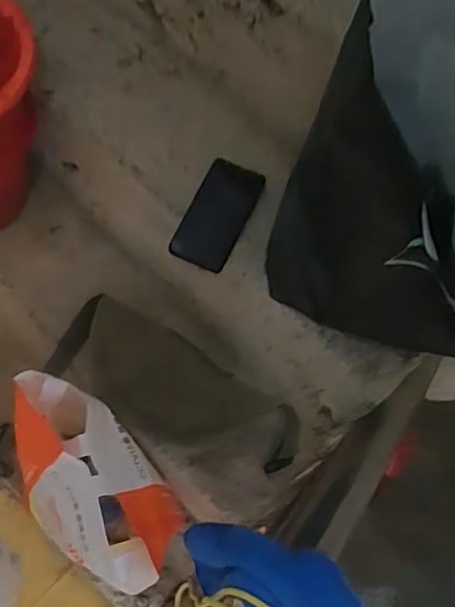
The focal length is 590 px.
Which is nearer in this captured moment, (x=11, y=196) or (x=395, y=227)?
(x=395, y=227)

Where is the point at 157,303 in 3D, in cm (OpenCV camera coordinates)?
(-12.2, 0.6, 101.1)

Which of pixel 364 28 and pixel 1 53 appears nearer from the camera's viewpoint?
pixel 364 28

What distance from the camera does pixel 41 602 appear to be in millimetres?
1040

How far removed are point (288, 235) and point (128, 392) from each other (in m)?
0.34

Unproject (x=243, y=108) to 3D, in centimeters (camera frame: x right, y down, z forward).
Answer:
(1.5, -25.4, 87.3)

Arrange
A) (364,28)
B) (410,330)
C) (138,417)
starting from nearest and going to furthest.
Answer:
(364,28), (410,330), (138,417)

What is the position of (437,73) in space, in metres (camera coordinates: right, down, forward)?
(0.201, -0.217, 0.667)

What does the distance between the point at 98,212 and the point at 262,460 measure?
0.49m

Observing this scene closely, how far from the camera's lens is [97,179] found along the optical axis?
0.97m

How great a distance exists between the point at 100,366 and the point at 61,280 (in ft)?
0.69

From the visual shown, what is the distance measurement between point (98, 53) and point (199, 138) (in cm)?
23.2

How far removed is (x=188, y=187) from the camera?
0.82 m

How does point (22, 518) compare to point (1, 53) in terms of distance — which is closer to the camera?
point (1, 53)

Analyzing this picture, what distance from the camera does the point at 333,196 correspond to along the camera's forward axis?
25.15 inches

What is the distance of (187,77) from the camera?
950mm

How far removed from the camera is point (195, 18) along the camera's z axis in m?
0.88

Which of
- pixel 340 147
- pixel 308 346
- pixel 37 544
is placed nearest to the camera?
pixel 340 147

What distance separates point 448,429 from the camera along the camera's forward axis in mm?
2324

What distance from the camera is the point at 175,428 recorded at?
84.9cm

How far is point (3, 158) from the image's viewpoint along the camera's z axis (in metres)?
0.90

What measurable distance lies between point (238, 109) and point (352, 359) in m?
0.38

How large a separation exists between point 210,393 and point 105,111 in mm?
449
